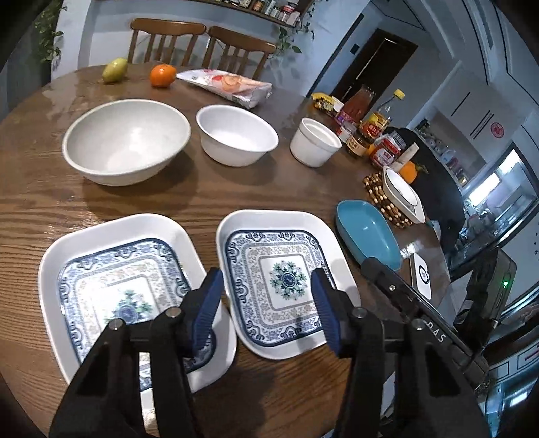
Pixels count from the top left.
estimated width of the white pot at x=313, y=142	0.074 m
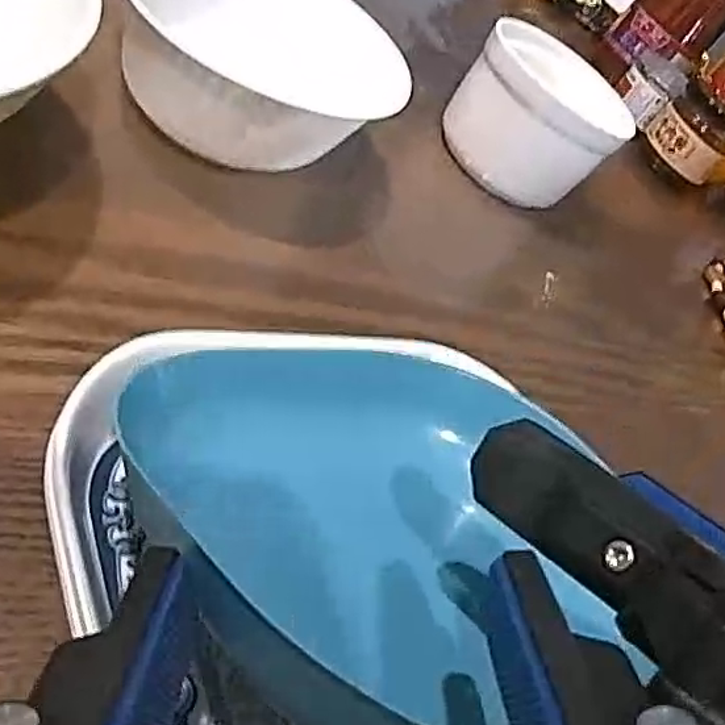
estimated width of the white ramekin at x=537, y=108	0.074 m
